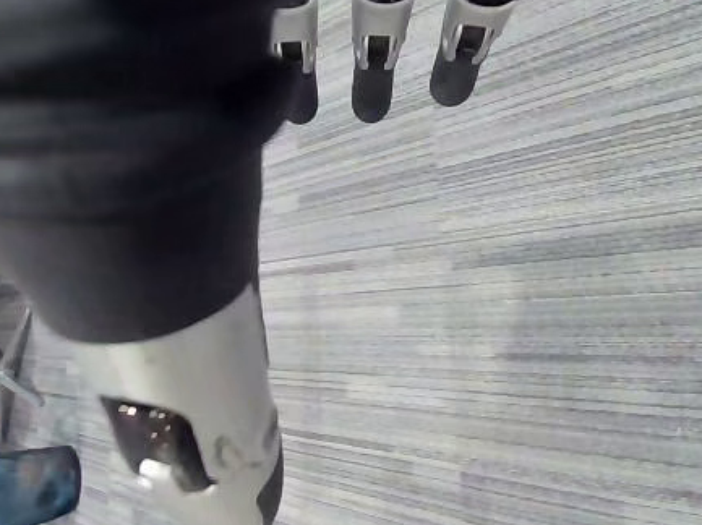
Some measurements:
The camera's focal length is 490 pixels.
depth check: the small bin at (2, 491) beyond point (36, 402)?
No
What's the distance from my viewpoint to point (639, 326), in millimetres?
About 545 millimetres.
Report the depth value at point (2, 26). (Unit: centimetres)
Approximately 3.8 centimetres.
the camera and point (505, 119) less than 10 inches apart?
No
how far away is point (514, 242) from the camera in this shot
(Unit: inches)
Roughly 24.6 inches from the viewpoint.
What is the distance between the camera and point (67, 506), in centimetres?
Estimated at 127.6 centimetres.
